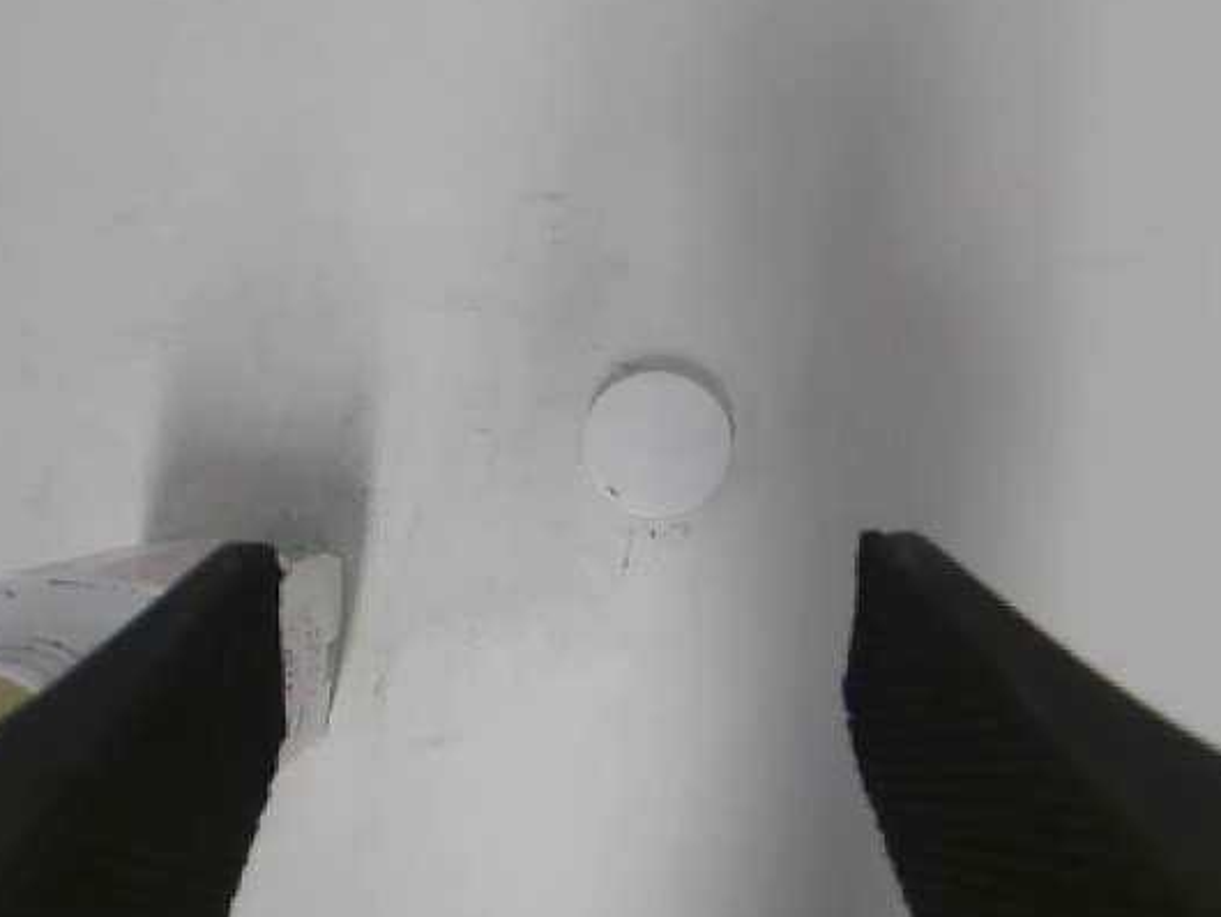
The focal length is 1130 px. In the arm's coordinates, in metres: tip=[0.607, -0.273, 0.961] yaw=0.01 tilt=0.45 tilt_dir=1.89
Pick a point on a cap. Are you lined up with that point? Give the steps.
Cap: at (660, 441)
Going straight down, the gripper lands at: (651, 482)
Error right in the picture ≈ 0.002 m
Error up in the picture ≈ 0.011 m
Picture right, in the arm's axes = (cos(yaw), sin(yaw)) = (cos(0.01), sin(0.01)) = (1.000, 0.010)
Picture up, in the arm's axes = (-sin(yaw), cos(yaw)) = (-0.010, 1.000)
Move = error right * picture right + error up * picture up = 0.002 * (1.000, 0.010) + 0.011 * (-0.010, 1.000) = (0.002, 0.011) m
New position = tip + move = (0.607, -0.273) + (0.002, 0.011) = (0.609, -0.262) m
Length of the move = sqrt(0.002^2 + 0.011^2) = 0.011 m
Lined up (within 0.02 m)? 0.011 < 0.02, so yes
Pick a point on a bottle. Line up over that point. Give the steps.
Bottle: at (10, 648)
Going straight down, the gripper lands at: (651, 482)
Error right in the picture ≈ -0.109 m
Error up in the picture ≈ -0.022 m
Picture right, in the arm's axes = (cos(yaw), sin(yaw)) = (cos(0.01), sin(0.01)) = (1.000, 0.010)
Picture up, in the arm's axes = (-sin(yaw), cos(yaw)) = (-0.010, 1.000)
Move = error right * picture right + error up * picture up = -0.109 * (1.000, 0.010) + (-0.022) * (-0.010, 1.000) = (-0.109, -0.023) m
New position = tip + move = (0.607, -0.273) + (-0.109, -0.023) = (0.498, -0.296) m
Length of the move = sqrt((-0.109)^2 + (-0.023)^2) = 0.111 m
Lined up to begin with (within 0.02 m)? 0.111 >= 0.02, so no
